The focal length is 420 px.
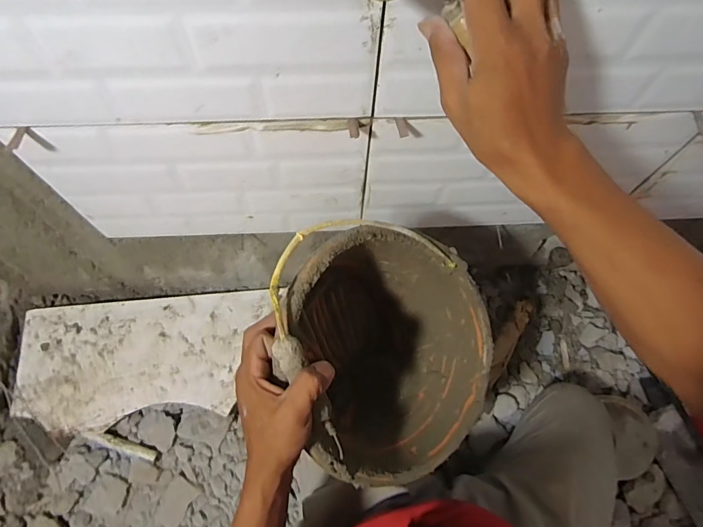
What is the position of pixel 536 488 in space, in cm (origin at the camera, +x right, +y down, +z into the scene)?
(26.2, 32.0, 59.8)

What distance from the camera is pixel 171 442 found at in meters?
0.819

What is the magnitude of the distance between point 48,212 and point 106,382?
1.223 feet

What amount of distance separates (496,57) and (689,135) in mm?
413

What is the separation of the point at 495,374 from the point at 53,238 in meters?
0.836

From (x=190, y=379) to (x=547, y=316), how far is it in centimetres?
75.5

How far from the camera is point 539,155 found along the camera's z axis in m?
0.289

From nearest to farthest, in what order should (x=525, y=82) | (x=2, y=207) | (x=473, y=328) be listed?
(x=525, y=82) → (x=473, y=328) → (x=2, y=207)

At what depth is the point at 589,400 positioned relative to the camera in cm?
73.7

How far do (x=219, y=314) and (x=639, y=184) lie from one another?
0.763 meters

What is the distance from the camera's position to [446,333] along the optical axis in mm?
566

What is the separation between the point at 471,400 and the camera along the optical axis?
20.38 inches

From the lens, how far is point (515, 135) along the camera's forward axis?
0.282 m

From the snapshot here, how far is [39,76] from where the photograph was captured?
0.380 meters

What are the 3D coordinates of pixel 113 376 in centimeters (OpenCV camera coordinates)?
(-46.7, 22.3, 83.0)

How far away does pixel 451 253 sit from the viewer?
0.498 metres

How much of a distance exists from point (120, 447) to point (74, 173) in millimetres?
552

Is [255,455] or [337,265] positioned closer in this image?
[255,455]

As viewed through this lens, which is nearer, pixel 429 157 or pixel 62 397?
pixel 429 157

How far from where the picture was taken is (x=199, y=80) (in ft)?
1.336

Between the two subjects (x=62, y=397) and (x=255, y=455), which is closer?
(x=255, y=455)

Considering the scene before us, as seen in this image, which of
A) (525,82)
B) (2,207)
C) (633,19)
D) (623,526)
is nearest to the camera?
(525,82)

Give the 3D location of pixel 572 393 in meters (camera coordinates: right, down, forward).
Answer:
(0.389, 0.230, 0.745)
